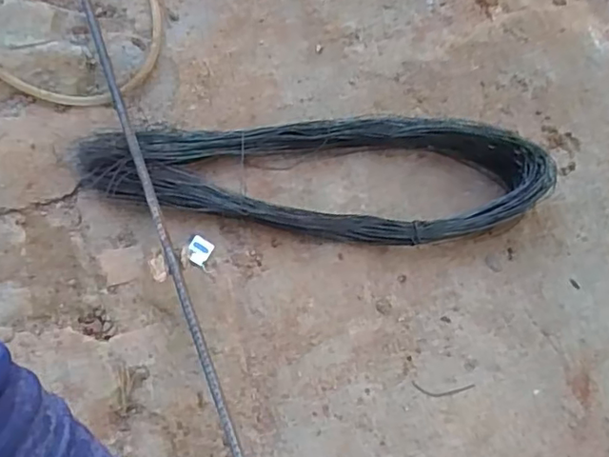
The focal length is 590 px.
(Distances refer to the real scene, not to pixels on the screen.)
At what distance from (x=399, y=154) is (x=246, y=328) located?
0.233 meters

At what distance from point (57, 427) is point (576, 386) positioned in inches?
16.75

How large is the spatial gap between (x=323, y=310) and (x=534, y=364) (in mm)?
191

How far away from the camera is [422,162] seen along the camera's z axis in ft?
1.983

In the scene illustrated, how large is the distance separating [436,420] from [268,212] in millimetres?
233

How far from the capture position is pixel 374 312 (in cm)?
54.6

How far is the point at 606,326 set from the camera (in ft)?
1.803

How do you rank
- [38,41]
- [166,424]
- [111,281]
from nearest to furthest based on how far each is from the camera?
[166,424]
[111,281]
[38,41]

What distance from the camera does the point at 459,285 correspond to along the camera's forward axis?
0.562 metres

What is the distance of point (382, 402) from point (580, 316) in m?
0.200

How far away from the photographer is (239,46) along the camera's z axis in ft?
2.137

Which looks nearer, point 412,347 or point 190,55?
point 412,347

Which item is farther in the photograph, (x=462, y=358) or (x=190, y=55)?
(x=190, y=55)

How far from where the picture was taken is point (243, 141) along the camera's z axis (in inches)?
22.98

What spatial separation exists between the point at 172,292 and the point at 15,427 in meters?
0.253

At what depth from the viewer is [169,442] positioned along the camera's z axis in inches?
19.91

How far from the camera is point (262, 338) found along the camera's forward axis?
1.749ft

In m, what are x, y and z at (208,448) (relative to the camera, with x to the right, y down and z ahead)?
(-0.082, 0.189, 0.502)

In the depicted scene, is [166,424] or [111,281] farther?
[111,281]

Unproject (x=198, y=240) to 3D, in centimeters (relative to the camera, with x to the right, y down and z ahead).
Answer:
(-10.2, 1.1, 56.1)

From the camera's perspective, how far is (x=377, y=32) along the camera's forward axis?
2.151 ft

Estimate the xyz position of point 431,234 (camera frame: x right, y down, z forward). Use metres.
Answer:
(0.115, 0.006, 0.543)

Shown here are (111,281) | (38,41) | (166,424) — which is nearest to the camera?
(166,424)
